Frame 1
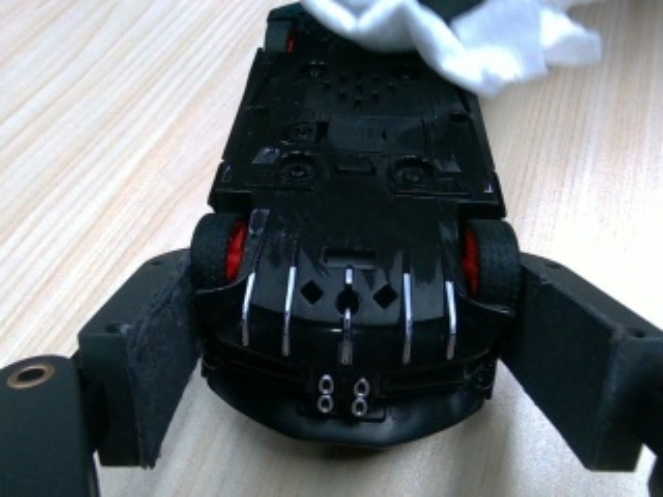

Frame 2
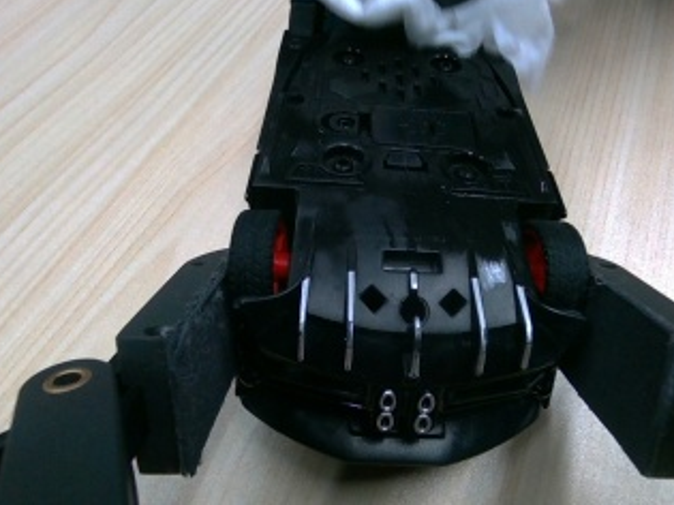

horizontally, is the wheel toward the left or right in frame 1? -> Left
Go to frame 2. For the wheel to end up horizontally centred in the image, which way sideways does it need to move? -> Left
